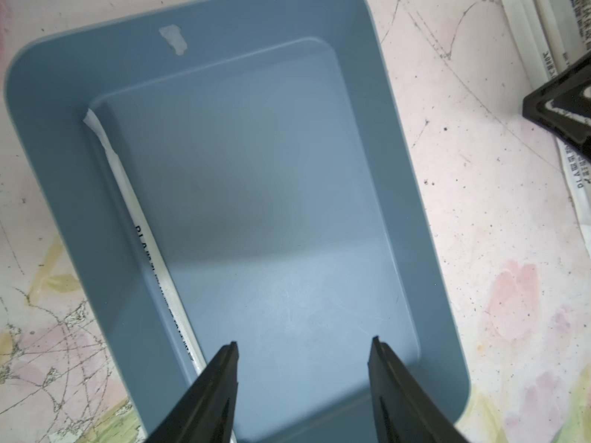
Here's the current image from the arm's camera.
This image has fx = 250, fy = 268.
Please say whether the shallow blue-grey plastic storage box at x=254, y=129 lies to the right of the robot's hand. Nope.
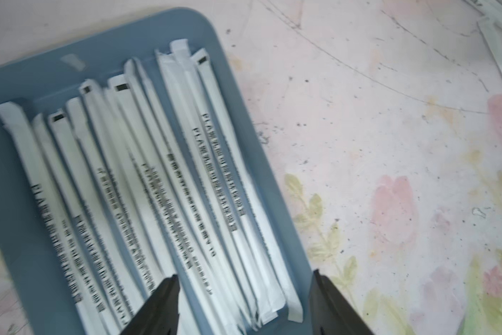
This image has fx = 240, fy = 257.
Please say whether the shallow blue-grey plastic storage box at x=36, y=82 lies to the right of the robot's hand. Nope.
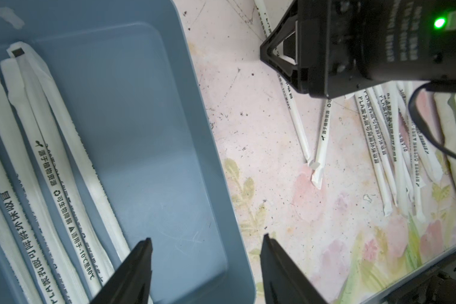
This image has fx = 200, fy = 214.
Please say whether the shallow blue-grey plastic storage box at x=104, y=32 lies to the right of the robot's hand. Nope.
